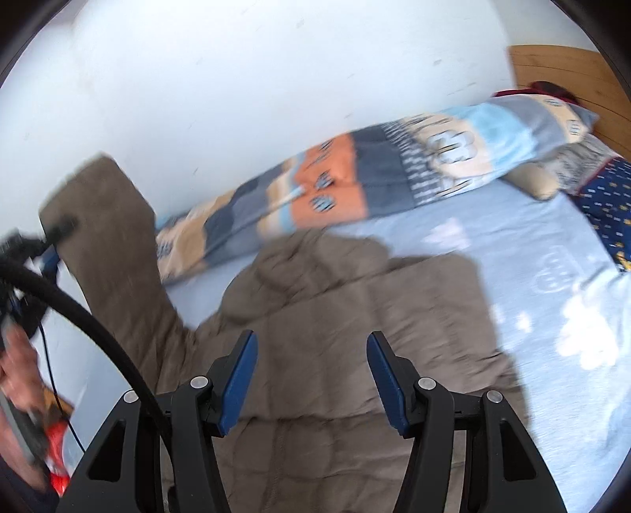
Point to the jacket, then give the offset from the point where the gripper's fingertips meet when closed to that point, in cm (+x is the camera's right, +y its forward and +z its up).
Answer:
[355, 316], offset (5.1, 15.2, -1.5)

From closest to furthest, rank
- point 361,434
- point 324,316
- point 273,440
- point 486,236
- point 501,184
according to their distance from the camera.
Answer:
point 361,434 → point 273,440 → point 324,316 → point 486,236 → point 501,184

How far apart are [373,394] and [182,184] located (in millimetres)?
1218

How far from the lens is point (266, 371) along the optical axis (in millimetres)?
277

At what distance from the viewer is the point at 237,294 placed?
43.3 centimetres

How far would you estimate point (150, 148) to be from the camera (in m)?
0.898

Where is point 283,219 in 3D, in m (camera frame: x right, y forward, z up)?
(-0.066, 0.573, 0.127)

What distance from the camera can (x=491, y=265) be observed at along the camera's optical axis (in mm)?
308

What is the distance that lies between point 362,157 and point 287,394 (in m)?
0.499

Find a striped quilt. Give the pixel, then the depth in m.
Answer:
(355, 182), 0.513 m

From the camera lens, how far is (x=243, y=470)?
0.198 metres

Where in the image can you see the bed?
[552, 253]

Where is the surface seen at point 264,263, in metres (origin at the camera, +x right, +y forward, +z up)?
(-0.084, 0.429, 0.016)

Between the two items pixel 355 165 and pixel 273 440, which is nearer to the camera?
pixel 273 440

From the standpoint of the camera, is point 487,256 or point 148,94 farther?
point 148,94

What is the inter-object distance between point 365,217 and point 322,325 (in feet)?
1.085

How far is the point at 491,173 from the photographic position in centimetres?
39.5

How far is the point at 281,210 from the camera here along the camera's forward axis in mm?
577

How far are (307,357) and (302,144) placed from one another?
0.869m

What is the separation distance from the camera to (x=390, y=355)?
92mm
